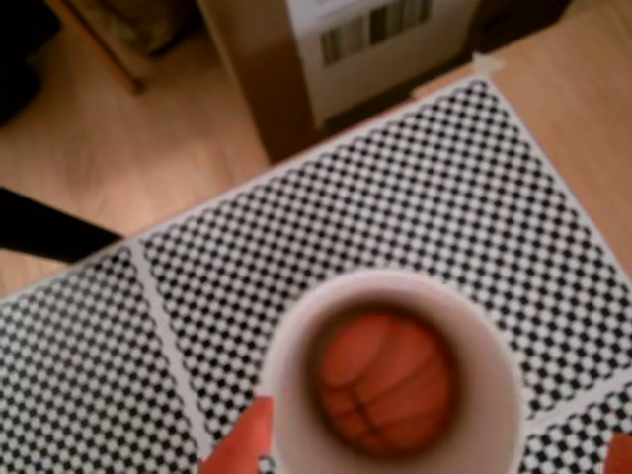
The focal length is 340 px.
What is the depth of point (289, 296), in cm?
22.2
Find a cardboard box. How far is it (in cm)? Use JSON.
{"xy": [375, 39], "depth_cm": 34.9}
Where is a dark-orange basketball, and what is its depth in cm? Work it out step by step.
Position in the image: (386, 380)
Endpoints: (314, 382), (457, 388)
Size in pixels = sqrt((457 - 314)^2 + (388 - 382)^2) = 143 px
True size ≈ 6.8 cm
Distance from the camera = focal length * true size / size in pixels = 340 * 6.8 / 143 = 16.2 cm
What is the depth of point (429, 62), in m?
0.423
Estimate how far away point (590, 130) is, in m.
0.233
